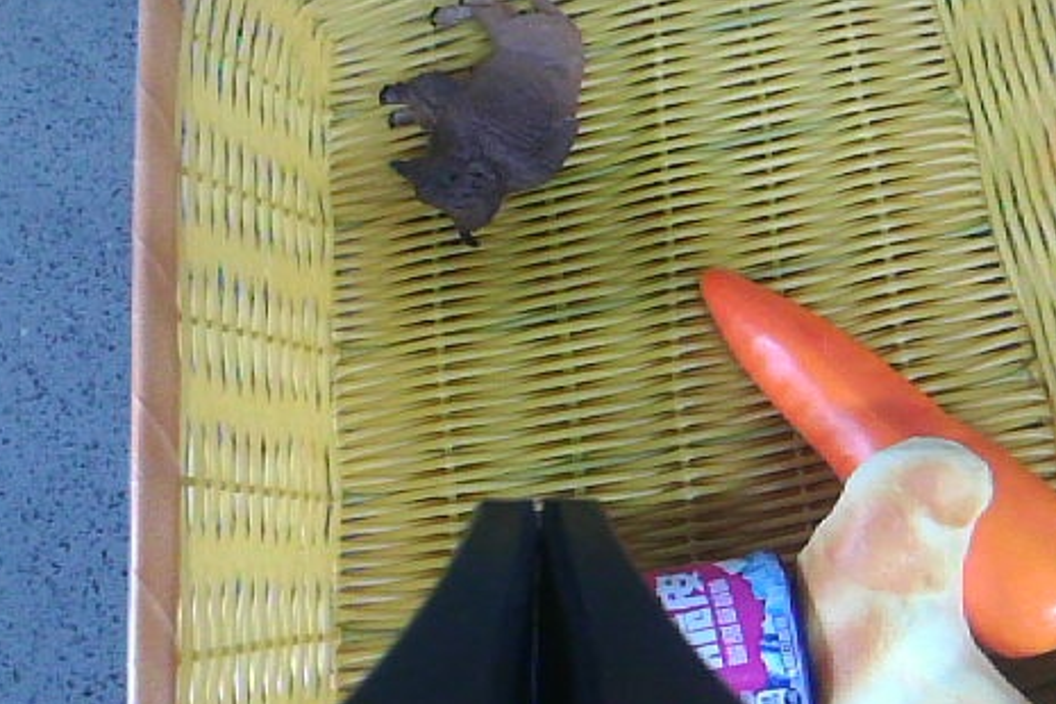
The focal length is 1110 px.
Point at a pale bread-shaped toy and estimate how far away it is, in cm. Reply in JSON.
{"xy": [954, 664], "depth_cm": 27.0}
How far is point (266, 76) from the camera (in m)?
0.355
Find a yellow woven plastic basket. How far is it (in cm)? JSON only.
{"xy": [253, 362], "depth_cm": 32.4}
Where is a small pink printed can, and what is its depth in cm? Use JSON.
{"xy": [739, 634], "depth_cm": 28.3}
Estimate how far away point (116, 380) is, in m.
0.377
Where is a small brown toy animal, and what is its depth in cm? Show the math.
Location: (496, 110)
Edges: (405, 178), (571, 20)
Span in the image = √((571 - 405)² + (178 - 20)²) = 229 px
Actual span ≈ 7.7 cm
Depth = focal length · actual span / span in the image = 1110 · 7.7 / 229 = 37.3 cm
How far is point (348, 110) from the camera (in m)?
0.383
